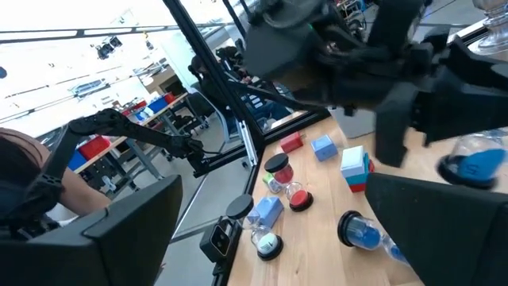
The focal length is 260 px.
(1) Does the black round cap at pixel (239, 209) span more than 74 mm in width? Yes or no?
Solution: No
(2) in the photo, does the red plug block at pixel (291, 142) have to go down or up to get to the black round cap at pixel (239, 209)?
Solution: Down
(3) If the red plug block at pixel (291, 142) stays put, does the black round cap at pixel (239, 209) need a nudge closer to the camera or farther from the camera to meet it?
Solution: Farther
